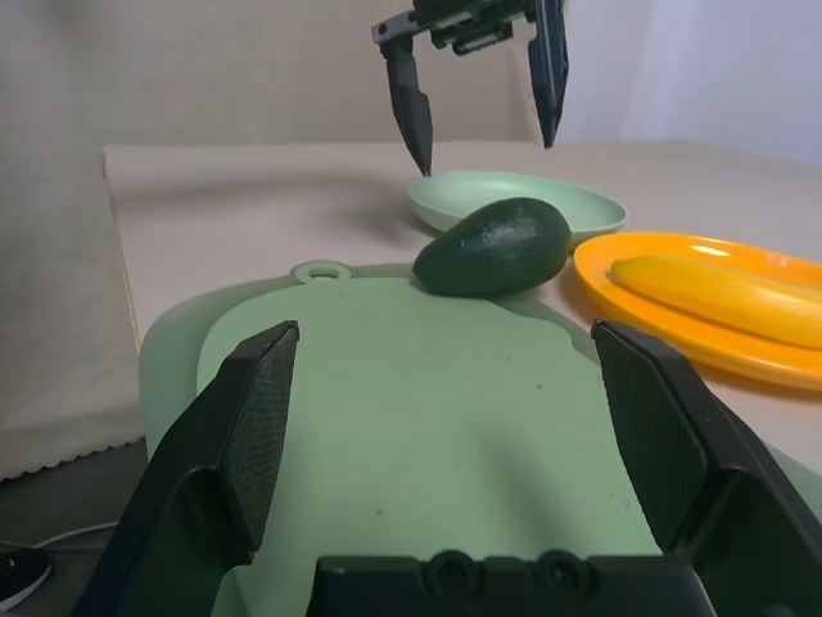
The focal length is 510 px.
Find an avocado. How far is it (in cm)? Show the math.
Pixel: (509, 247)
Endpoints: (428, 287), (564, 219)
Size in the image = sqrt((564 - 428)**2 + (287 - 219)**2) = 152 px
Physical size ~ 9.0 cm
Depth = focal length * physical size / size in the image = 510 * 9.0 / 152 = 30.2 cm
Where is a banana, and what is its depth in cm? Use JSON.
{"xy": [768, 307], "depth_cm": 26.5}
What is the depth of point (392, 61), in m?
0.317
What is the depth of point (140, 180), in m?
0.452
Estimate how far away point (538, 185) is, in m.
0.496
